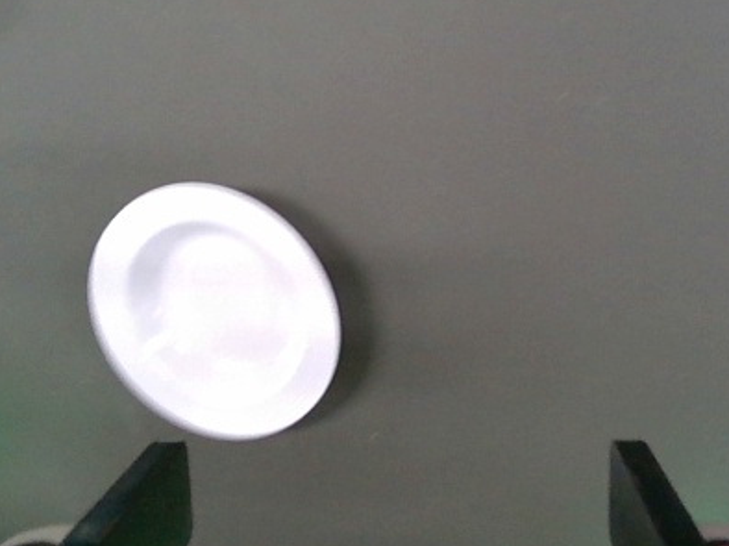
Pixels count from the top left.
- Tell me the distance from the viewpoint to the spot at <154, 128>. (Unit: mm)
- 587 mm
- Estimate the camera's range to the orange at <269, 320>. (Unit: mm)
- not in the image
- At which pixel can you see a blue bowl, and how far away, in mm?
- no blue bowl visible
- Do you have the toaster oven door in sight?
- nope
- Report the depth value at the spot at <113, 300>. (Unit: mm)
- 622 mm
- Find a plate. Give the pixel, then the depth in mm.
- <213, 306>, 619 mm
